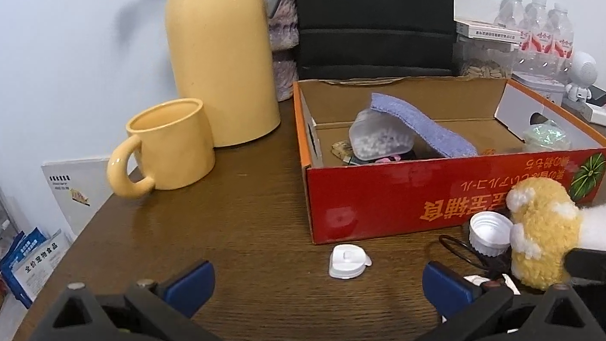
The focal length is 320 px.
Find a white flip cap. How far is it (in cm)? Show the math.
Position in the image: (351, 261)
Endpoints: (330, 261), (371, 261)
Size in pixels = 371 − 330 = 41 px
Physical size ≈ 3.1 cm
Distance = focal length × physical size ÷ size in pixels = 320 × 3.1 ÷ 41 = 24.2 cm
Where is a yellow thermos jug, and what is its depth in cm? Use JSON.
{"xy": [217, 10], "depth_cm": 32.1}
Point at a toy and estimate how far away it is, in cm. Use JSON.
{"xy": [549, 226], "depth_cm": 17.0}
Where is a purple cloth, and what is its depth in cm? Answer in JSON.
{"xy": [444, 140], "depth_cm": 31.2}
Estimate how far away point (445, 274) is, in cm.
11.9
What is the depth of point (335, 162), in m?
0.36
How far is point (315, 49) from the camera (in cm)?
49.5
